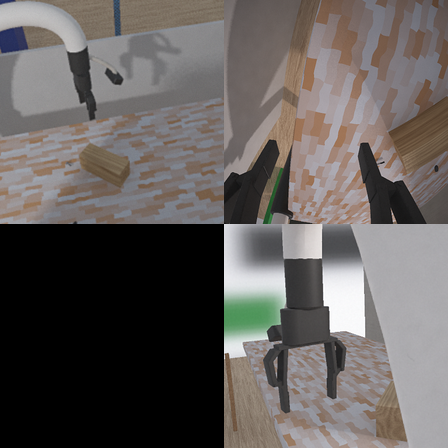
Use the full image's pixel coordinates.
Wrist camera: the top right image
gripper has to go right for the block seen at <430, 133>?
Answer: yes
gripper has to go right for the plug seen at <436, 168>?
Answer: yes
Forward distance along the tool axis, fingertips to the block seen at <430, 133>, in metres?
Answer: 0.032
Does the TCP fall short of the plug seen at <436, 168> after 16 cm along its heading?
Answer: no
